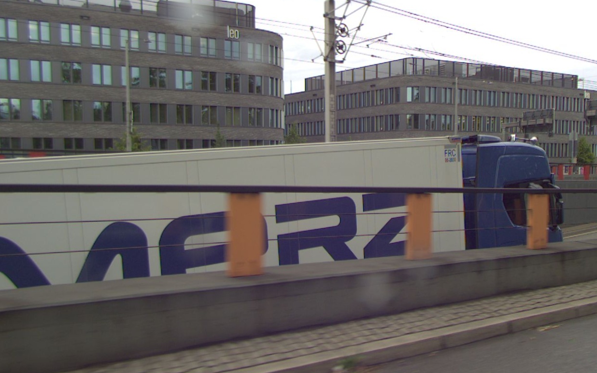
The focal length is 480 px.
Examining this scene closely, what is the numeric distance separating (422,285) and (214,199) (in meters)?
2.52

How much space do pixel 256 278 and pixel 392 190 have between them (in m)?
3.16

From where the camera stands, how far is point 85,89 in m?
49.7

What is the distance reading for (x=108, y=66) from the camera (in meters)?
50.3

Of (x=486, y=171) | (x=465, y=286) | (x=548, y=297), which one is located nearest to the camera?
(x=465, y=286)

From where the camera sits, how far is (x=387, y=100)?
6652 centimetres

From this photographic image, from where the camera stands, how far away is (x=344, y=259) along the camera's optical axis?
6.39 m

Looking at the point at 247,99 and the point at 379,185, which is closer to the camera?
the point at 379,185

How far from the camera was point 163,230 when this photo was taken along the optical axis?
17.4 ft

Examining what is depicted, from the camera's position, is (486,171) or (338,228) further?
(486,171)

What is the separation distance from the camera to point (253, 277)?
13.7ft

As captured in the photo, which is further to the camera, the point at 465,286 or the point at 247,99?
the point at 247,99

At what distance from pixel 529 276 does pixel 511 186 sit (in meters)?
2.93

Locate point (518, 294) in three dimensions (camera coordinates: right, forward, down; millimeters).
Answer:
(2666, 5587, 1260)

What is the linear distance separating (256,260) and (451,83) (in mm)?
67163

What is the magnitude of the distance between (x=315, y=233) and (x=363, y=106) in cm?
6585

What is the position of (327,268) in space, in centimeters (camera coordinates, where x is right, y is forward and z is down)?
(40, 626, 104)

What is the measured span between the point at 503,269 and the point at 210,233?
3.46 metres

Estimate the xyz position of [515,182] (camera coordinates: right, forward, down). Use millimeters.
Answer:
(3939, 8356, -74)

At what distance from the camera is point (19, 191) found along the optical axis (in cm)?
471

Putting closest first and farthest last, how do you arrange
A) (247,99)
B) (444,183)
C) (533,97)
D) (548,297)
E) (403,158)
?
1. (548,297)
2. (403,158)
3. (444,183)
4. (247,99)
5. (533,97)

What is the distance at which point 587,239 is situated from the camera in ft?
58.9

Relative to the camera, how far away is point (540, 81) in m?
72.6
